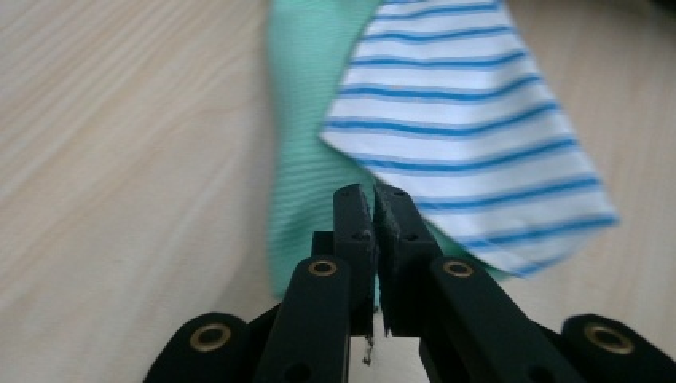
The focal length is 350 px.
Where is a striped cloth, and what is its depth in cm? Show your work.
Location: (447, 118)
Opposite edges: (364, 34), (611, 224)
Size in pixels = √((611 - 364)² + (224 - 34)²) = 312 px
True size ≈ 14.7 cm
Distance = focal length · true size / size in pixels = 350 · 14.7 / 312 = 16.5 cm
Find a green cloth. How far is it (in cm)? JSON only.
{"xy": [316, 27], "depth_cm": 17.4}
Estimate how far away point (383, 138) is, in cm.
15.1
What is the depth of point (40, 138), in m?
0.141
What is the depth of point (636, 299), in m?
0.147
